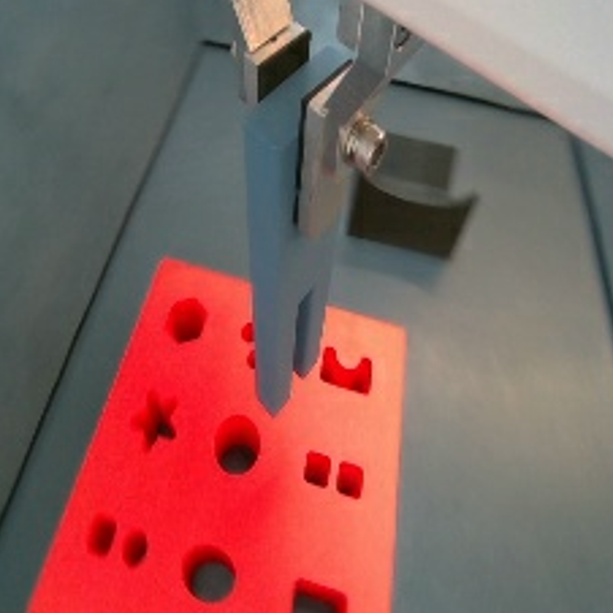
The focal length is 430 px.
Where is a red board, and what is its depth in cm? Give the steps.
Pixel: (166, 492)
Edge pixels: (96, 438), (396, 453)
Size in pixels = sqrt((396 - 96)**2 + (453 - 438)**2) = 300 px
Physical size ~ 22.8 cm
Distance from the camera = focal length * physical size / size in pixels = 430 * 22.8 / 300 = 32.7 cm
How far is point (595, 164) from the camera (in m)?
0.539
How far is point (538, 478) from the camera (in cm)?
36.4
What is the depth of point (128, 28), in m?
0.513
